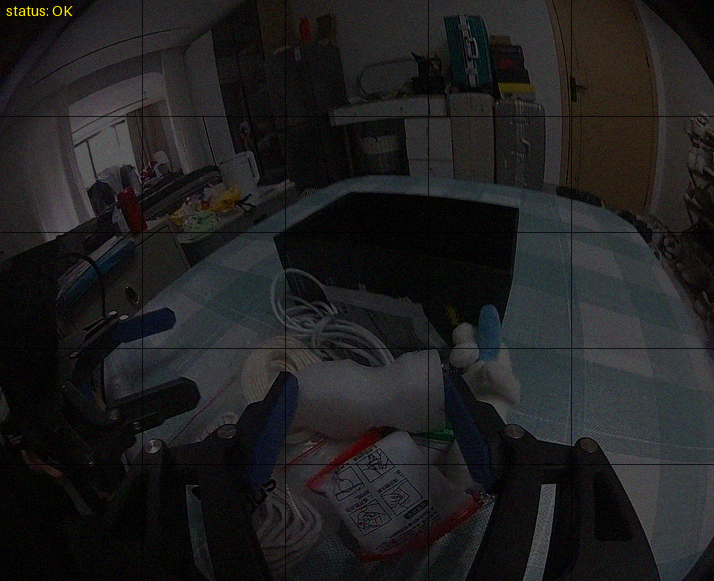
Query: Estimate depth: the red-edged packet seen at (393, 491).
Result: 10.1 cm.
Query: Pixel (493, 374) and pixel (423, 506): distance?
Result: 6.9 cm.
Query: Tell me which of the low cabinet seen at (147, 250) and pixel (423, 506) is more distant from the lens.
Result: The low cabinet seen at (147, 250).
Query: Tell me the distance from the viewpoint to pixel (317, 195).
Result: 56.2 cm.
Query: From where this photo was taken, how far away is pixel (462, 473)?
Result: 10.6 cm.
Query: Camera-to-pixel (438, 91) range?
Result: 142.7 cm.
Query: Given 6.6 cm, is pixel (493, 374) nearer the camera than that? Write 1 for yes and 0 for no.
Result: 0
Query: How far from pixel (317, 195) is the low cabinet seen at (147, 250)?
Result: 51.4 cm.
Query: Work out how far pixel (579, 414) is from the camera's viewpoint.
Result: 13.0 cm.
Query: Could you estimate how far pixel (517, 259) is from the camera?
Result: 27.5 cm.
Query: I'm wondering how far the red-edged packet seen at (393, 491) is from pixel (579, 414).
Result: 13.0 cm.
